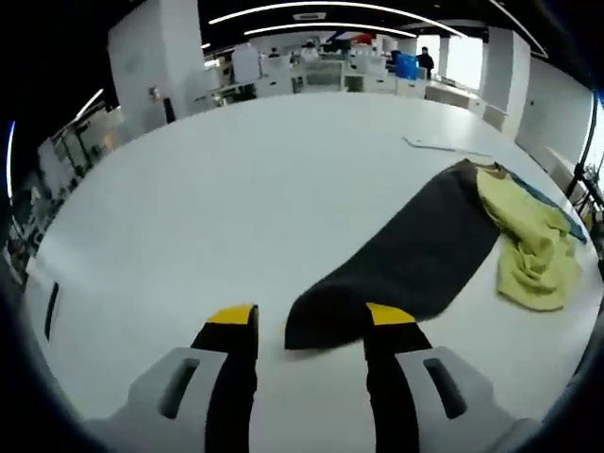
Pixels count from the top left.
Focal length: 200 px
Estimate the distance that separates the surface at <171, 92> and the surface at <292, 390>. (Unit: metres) 2.694 m
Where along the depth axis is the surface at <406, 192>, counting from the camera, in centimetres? 26.1 cm
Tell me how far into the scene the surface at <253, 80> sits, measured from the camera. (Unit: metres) 1.713 m
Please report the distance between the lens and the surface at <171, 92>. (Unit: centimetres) 153.0 cm
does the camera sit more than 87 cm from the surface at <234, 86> yes
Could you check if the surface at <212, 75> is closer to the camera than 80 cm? no
